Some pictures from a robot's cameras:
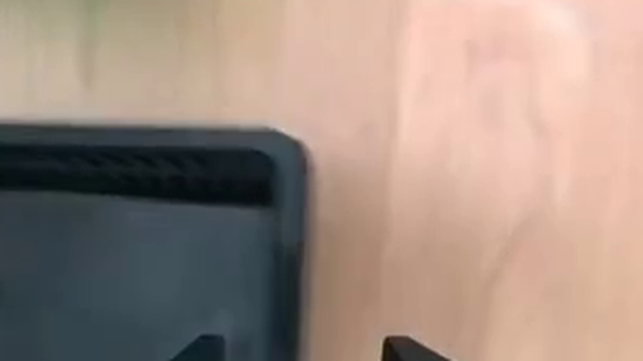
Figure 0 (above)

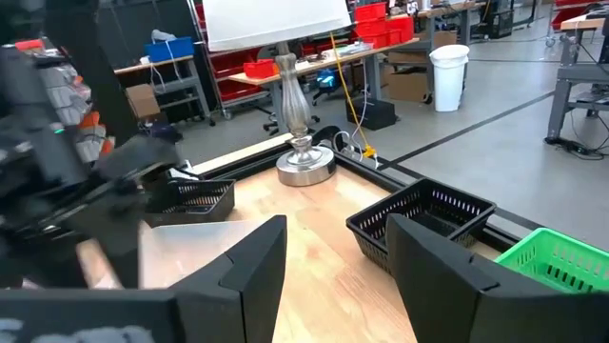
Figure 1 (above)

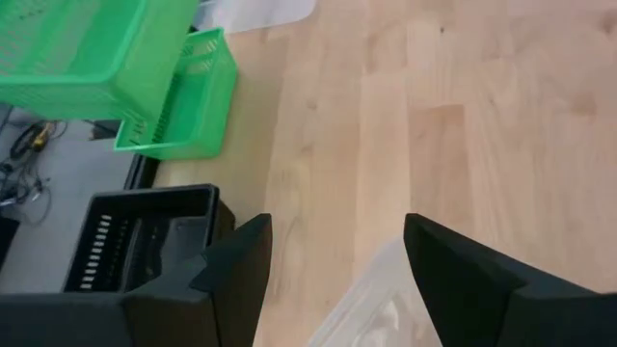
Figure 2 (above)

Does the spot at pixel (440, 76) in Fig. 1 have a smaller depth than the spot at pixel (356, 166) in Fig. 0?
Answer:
no
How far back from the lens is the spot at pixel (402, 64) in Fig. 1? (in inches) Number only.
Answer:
134.2
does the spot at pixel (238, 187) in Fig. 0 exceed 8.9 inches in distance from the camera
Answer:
no
